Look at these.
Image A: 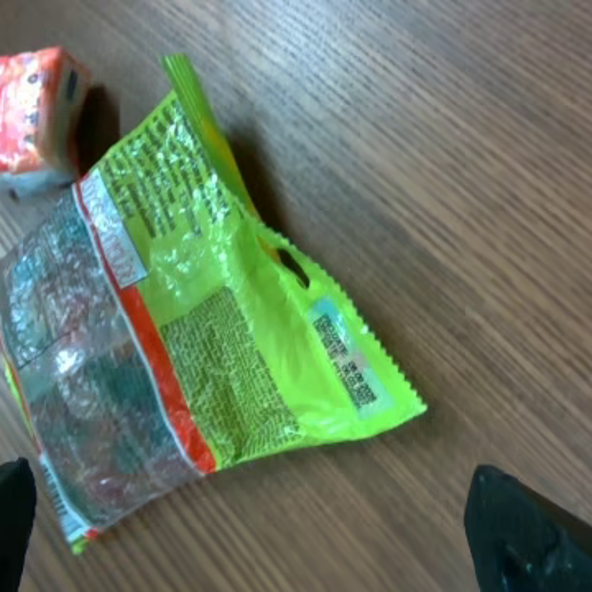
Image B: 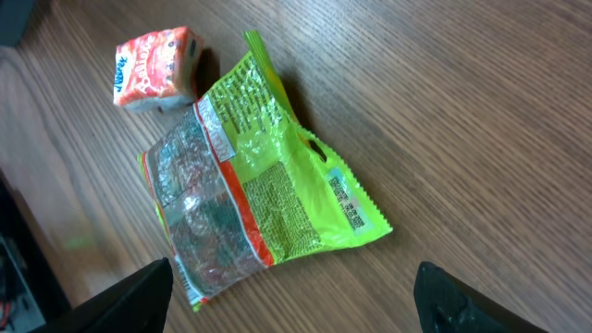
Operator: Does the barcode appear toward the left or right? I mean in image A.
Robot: left
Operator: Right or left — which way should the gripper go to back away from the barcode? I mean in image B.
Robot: right
